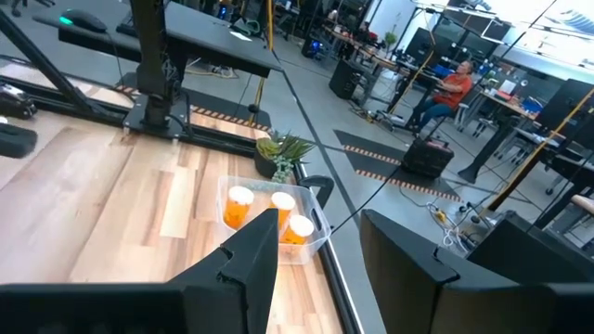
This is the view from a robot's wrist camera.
- the person at pixel 453,85/the point at 231,54 farther from lens: the person at pixel 453,85
- camera proximity the point at 368,37 vs the point at 563,160: the point at 563,160
- range to the point at 312,274: 0.55 metres
